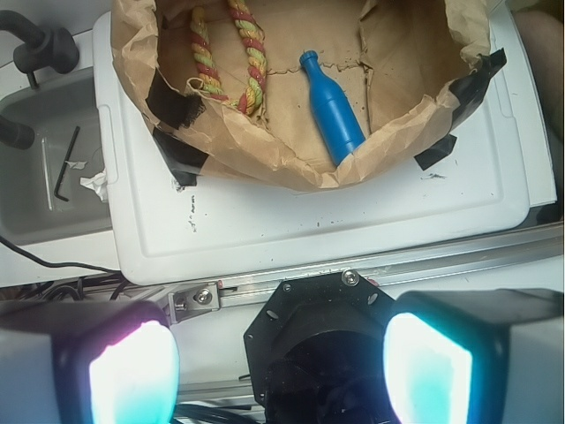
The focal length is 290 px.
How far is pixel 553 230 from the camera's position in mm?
300

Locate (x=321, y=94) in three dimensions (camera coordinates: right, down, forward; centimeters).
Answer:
(4.9, -11.2, 26.7)

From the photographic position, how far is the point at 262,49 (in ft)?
0.93

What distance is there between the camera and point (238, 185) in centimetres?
32.3

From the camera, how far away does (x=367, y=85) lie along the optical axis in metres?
0.28

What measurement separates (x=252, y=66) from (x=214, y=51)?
4.5cm

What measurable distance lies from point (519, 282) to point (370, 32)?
0.31 meters

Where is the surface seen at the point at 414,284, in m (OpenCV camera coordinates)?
(0.158, 0.074, 0.310)

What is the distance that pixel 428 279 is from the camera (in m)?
0.31

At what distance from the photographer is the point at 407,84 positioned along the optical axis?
0.27 m

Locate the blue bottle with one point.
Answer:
(333, 112)

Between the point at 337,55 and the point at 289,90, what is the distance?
0.06 metres

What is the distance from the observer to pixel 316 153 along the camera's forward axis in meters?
0.28

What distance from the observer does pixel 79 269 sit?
1.240 ft

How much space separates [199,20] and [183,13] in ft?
0.07
